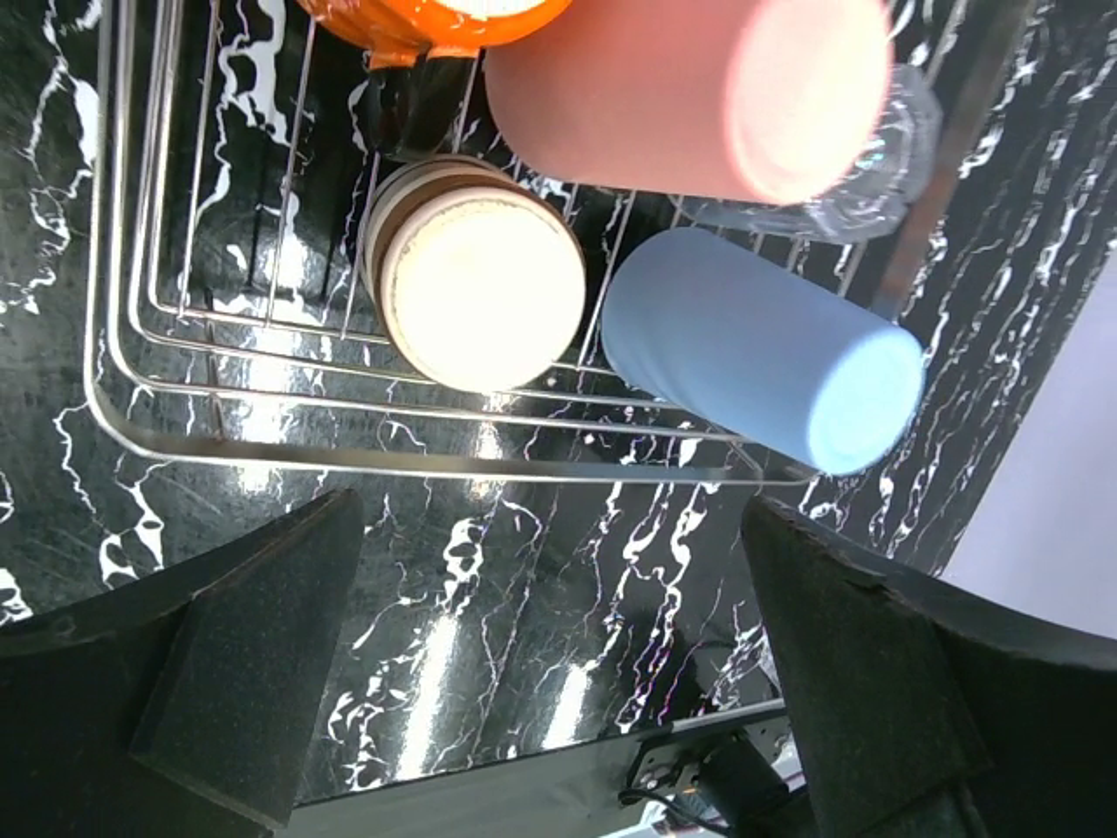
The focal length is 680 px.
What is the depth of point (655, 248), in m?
0.32
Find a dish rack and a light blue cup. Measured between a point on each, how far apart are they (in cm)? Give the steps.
Dish rack: at (231, 357), depth ~ 29.0 cm
Light blue cup: at (716, 330), depth ~ 27.9 cm
Offset in the image plane ~ 20.5 cm
Depth offset = 29.0 - 27.9 = 1.1 cm
Distance = sqrt(offset in the image plane**2 + depth offset**2) = sqrt(20.5**2 + 1.1**2) = 20.5 cm
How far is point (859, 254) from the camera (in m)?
0.45
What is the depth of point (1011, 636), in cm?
7.4
